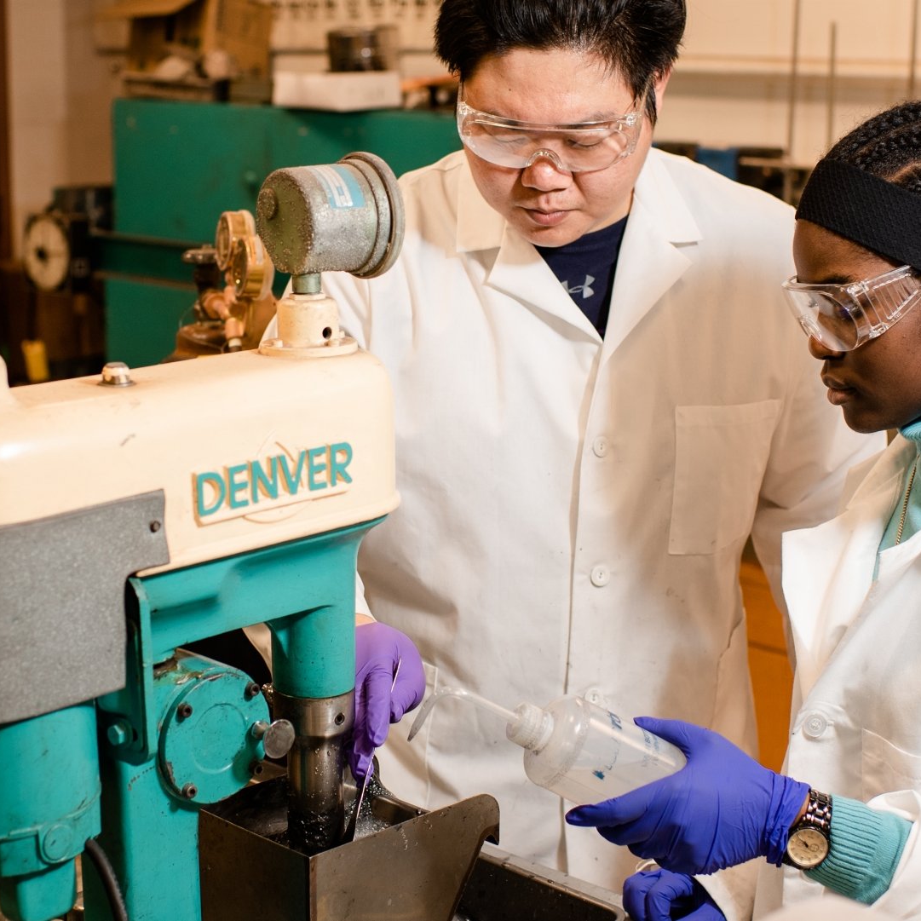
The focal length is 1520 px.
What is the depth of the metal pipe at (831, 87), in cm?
366.8
